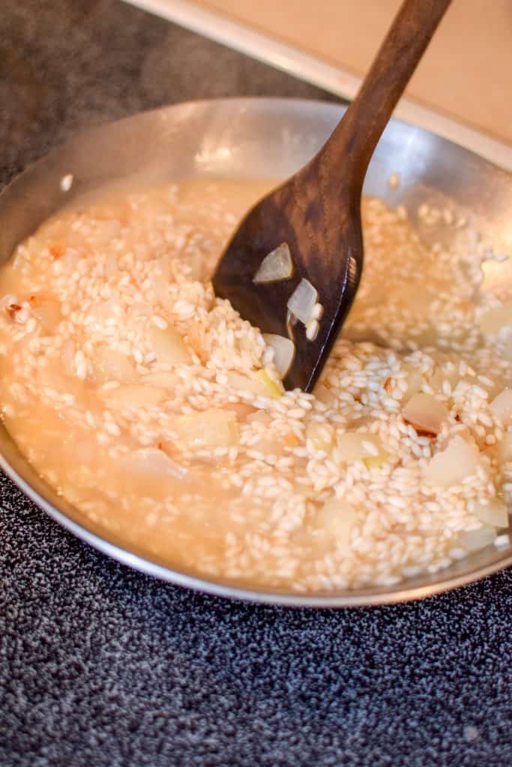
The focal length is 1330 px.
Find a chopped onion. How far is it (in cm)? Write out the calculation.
Pixel: (151, 464)
Edge pixels: (120, 458), (186, 470)
Size in pixels = sqrt((186 - 120)**2 + (470 - 458)**2) = 67 px
True size ~ 2.4 cm
Depth = focal length * true size / size in pixels = 1330 * 2.4 / 67 = 47.6 cm
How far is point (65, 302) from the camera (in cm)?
52.5
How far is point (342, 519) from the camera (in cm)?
46.4
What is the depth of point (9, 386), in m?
0.497
